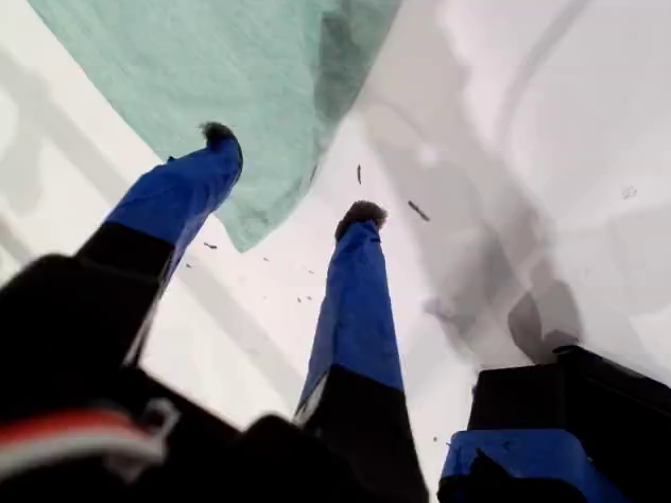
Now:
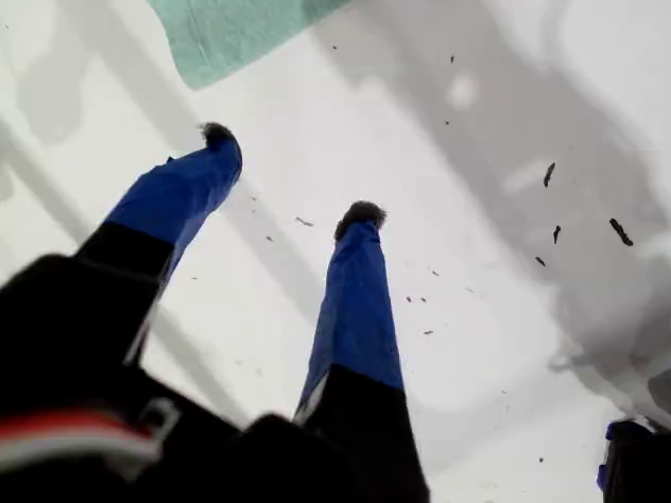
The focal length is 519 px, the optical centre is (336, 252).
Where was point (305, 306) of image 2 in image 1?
[219, 319]
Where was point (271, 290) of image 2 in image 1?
[190, 309]
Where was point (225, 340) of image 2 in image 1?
[164, 370]
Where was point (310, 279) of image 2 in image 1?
[218, 292]
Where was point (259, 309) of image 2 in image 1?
[185, 331]
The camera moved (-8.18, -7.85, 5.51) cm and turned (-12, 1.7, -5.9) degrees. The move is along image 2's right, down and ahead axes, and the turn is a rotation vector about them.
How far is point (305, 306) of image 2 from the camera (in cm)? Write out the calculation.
Match in image 1: (219, 319)
Lens distortion: small
Without the rotation = (219, 319) rotated by (12, -1.7, 5.9) degrees = (202, 197)
Parallax in y = 197 − 306 = -109 px
Pixels from centre = 197 − 252 = -55 px
Depth = (focal length × move down − pixels from centre × move ahead) / parallax = (519 × (-7.85) − (-55) × 5.51) / (-109) = (-4074.15 − (-303.05)) / (-109) = -3771.1 / (-109) = 34.6 cm
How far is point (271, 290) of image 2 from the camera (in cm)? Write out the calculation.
Match in image 1: (190, 309)
Lens distortion: small
Without the rotation = (190, 309) rotated by (12, -1.7, 5.9) degrees = (173, 184)
Parallax in y = 184 − 290 = -106 px
Pixels from centre = 184 − 252 = -68 px
Depth = (focal length × move down − pixels from centre × move ahead) / parallax = (519 × (-7.85) − (-68) × 5.51) / (-106) = (-4074.15 − (-374.68)) / (-106) = -3699.47 / (-106) = 34.9 cm
